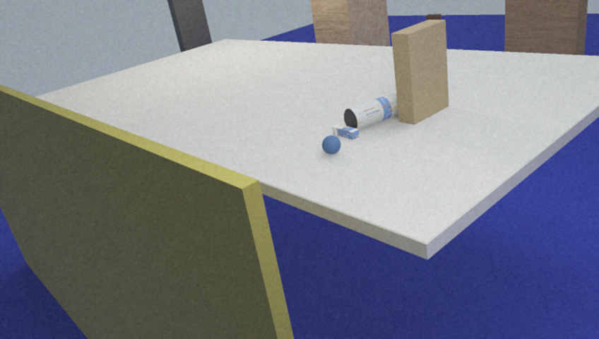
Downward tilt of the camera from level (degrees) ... 24°
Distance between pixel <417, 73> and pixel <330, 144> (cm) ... 25cm
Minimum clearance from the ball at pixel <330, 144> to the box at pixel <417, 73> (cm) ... 18cm
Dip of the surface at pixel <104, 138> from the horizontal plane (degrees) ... 90°
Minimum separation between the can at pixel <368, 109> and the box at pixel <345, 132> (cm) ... 1cm
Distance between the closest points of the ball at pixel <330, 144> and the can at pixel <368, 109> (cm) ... 9cm
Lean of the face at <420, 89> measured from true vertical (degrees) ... 0°
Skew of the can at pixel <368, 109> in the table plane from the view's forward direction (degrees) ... 66°
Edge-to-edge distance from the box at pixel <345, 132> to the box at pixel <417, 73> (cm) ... 11cm
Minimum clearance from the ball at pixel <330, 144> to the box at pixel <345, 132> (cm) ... 5cm
